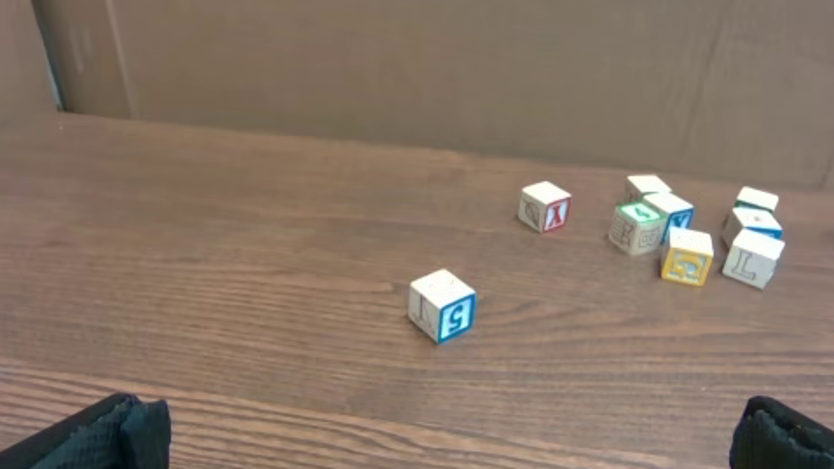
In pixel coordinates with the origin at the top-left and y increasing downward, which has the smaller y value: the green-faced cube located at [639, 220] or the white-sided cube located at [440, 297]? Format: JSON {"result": "the green-faced cube"}
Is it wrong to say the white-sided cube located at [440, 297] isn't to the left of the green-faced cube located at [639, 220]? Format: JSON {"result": "yes"}
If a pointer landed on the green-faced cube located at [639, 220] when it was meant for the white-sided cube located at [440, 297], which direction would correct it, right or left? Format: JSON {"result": "left"}
